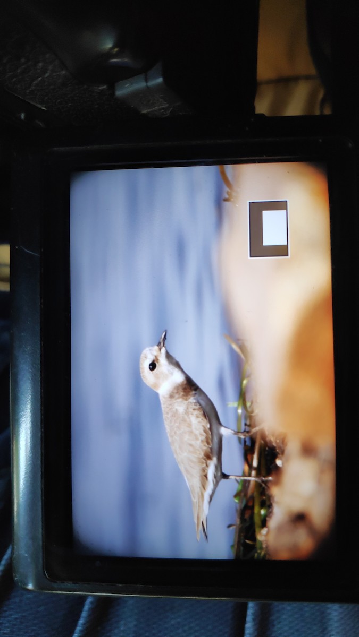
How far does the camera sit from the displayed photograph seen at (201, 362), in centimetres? 11.0 cm
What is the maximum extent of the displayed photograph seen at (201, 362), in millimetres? 64 mm
